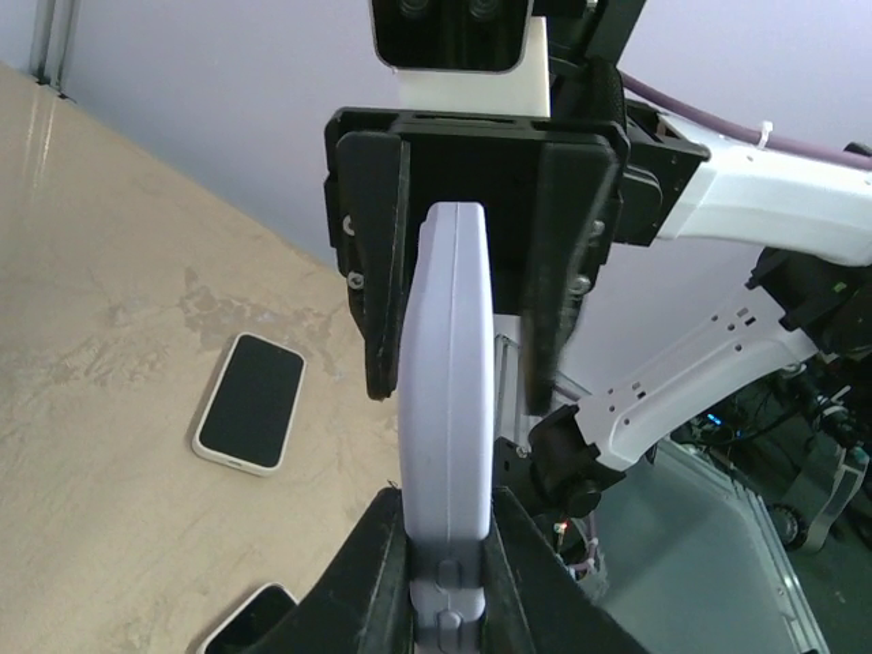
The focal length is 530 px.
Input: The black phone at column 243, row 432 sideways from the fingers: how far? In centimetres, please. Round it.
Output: left by 17 centimeters
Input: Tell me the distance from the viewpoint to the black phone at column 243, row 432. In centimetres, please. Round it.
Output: ~46 centimeters
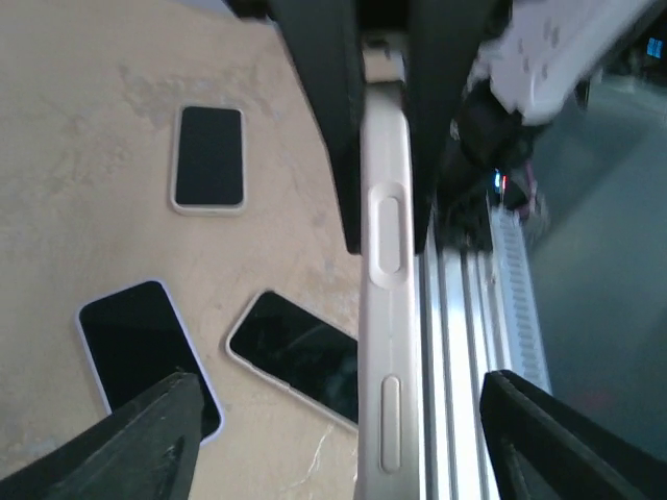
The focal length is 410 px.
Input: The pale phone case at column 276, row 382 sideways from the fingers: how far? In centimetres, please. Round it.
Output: left by 5 centimeters
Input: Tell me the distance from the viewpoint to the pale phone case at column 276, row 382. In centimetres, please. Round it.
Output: ~35 centimeters
